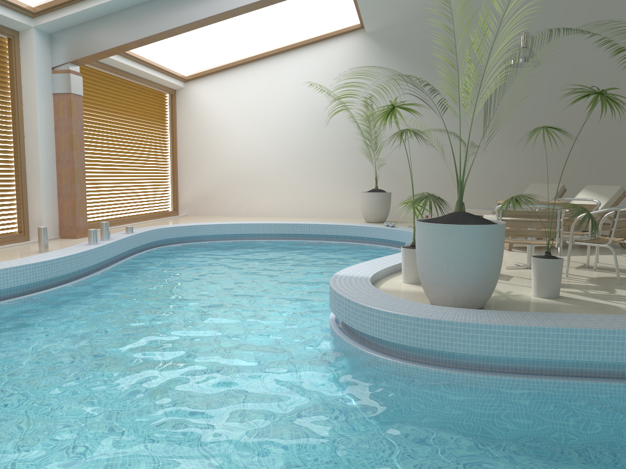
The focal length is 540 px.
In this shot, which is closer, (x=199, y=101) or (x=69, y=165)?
(x=69, y=165)

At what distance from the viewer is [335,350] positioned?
3.86 meters

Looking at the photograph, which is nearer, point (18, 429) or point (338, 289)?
point (18, 429)

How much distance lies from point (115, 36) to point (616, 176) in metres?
10.1

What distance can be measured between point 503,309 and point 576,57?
9.47 m

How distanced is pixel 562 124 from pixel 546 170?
3.36ft

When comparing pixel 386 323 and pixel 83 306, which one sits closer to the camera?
pixel 386 323

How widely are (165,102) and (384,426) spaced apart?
11743 mm

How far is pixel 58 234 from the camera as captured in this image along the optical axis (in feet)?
27.4

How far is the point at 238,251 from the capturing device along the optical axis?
29.0 ft

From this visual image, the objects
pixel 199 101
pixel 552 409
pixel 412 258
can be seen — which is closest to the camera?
pixel 552 409

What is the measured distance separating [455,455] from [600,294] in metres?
2.81

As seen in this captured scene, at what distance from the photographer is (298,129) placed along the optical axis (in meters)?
12.6

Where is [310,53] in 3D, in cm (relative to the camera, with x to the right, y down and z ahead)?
(-5, -412, 1233)

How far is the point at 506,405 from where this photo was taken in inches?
116

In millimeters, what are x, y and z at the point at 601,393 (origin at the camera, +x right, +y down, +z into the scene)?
(1660, 915, 3115)

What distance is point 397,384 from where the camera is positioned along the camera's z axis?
10.6 feet

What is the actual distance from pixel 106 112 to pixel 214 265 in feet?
15.6

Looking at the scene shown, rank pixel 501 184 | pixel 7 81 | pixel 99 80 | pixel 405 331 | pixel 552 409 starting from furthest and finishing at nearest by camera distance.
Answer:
pixel 501 184
pixel 99 80
pixel 7 81
pixel 405 331
pixel 552 409

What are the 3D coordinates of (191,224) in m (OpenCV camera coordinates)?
(-2.24, -0.19, 9.99)

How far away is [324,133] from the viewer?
12462 millimetres

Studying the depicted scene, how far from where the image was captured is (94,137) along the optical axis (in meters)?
10.0

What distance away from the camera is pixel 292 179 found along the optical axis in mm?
12706
